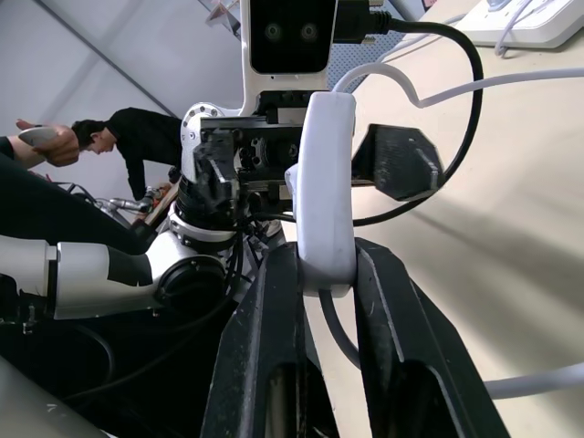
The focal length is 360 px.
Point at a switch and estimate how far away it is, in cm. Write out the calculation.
Position in the image: (327, 182)
Edge pixels: (297, 191), (350, 191)
Size in the image = 350 - 297 = 53 px
Real size ~ 1.4 cm
Depth = focal length * real size / size in the image = 360 * 1.4 / 53 = 9.5 cm
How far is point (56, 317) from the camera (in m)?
0.307
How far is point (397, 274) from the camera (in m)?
0.075
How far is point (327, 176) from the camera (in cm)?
9.3
